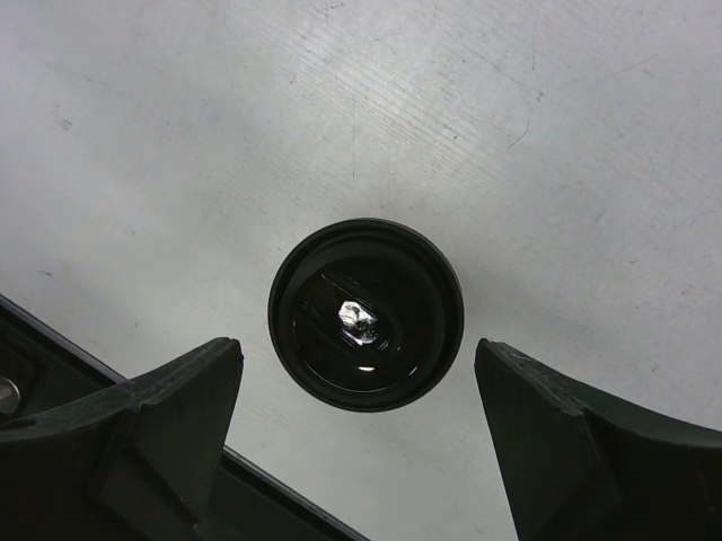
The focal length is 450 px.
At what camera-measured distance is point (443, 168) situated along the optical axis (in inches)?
10.71

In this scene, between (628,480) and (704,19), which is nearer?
(628,480)

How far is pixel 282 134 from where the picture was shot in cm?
27.9

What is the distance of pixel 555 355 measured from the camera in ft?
0.941

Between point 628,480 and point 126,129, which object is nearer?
point 628,480

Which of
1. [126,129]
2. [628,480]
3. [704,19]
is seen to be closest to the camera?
[628,480]

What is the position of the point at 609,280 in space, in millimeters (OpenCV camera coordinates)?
(156, 7, 274)

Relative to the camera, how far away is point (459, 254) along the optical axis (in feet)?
0.922

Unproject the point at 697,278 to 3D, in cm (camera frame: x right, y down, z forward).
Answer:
(20.7, 0.6, 26.8)

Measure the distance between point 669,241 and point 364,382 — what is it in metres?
0.210

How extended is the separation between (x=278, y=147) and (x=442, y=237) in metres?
0.119

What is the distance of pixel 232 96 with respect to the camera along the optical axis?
278mm

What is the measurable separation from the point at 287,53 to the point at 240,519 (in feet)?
1.101

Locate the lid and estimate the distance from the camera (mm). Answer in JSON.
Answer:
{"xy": [367, 313], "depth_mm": 186}

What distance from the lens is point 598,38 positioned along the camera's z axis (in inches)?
9.80

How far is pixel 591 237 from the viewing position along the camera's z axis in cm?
27.0

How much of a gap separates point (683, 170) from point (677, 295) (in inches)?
2.98

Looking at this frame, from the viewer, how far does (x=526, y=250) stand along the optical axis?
0.905 feet
